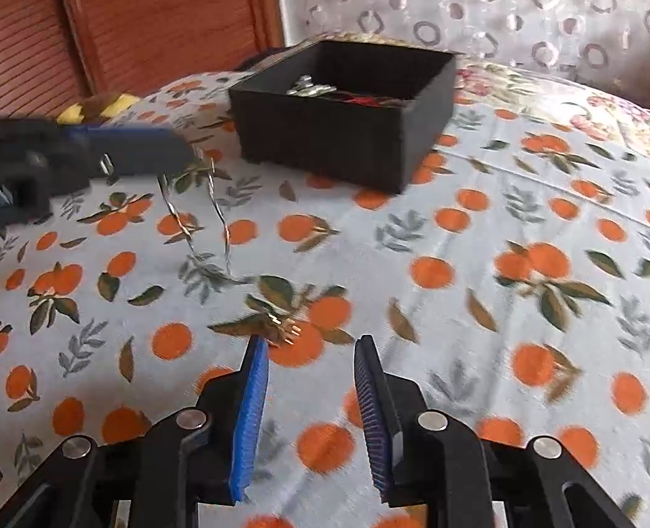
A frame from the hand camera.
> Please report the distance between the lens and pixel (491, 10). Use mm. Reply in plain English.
Roughly 1508 mm from the viewpoint.
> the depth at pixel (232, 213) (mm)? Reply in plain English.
I'd say 230 mm.
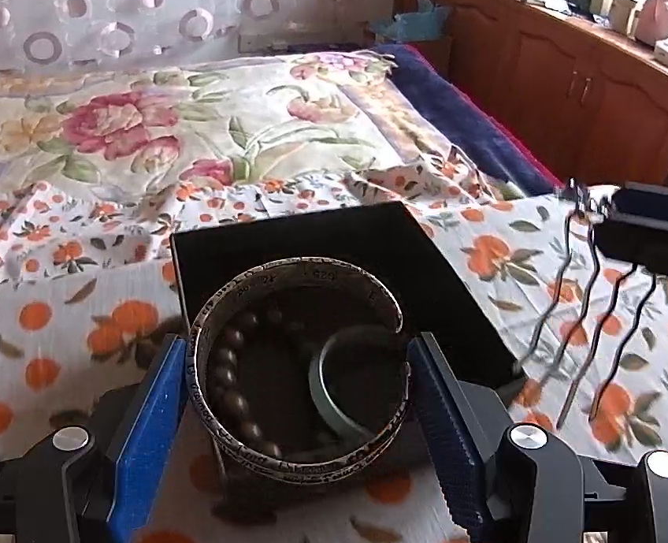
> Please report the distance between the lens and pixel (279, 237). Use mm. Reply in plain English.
Roughly 248 mm from the viewpoint.
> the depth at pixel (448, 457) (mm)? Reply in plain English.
I'd say 87 mm.
